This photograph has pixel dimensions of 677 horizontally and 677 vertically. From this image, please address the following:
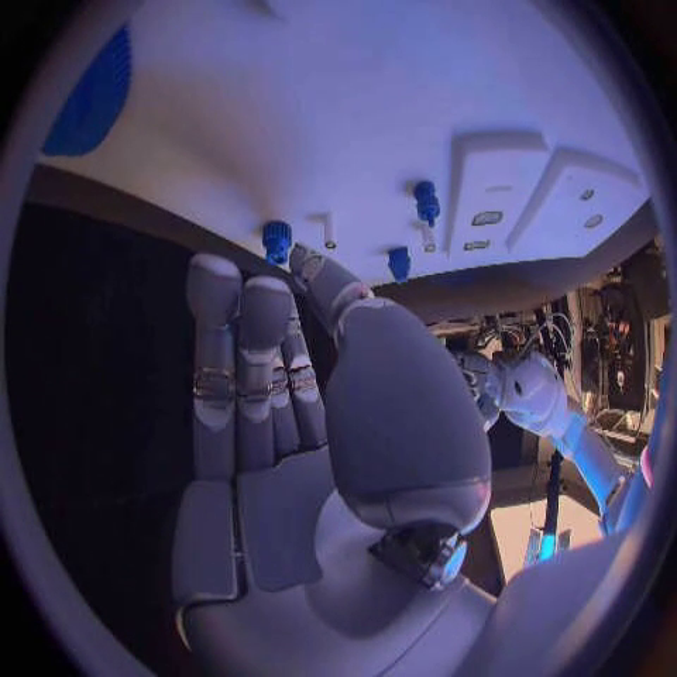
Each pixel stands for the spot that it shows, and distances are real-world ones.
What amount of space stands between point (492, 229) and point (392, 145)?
0.340 ft

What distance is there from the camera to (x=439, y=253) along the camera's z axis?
16.5 cm

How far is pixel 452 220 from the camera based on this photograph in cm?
11.1

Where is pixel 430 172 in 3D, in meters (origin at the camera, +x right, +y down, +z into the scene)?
(0.054, -0.073, 0.081)

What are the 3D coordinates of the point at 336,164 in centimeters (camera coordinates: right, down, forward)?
(0.2, -7.0, 8.1)

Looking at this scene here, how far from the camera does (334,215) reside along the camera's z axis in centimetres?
11.8

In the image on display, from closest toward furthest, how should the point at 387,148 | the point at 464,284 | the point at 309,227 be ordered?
the point at 387,148, the point at 309,227, the point at 464,284

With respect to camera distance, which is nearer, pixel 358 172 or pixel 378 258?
pixel 358 172

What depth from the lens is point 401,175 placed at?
0.086 meters

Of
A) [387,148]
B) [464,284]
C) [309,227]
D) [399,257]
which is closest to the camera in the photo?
[387,148]

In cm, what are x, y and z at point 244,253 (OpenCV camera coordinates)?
(-7.7, -5.9, 14.9)

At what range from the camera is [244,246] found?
0.138 m

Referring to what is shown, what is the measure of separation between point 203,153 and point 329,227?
0.083 m

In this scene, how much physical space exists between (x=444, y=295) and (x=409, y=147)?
279 mm

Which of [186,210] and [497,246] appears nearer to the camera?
[186,210]

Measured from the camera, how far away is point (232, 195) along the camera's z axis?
8.9 cm

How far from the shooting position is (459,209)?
9.6 centimetres

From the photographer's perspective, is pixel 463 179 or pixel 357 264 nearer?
pixel 463 179

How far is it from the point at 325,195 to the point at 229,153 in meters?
0.057

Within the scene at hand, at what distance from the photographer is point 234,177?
0.078 metres

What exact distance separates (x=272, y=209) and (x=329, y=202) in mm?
36

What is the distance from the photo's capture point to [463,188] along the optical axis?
0.080 metres

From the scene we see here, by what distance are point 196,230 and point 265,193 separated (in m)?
0.061
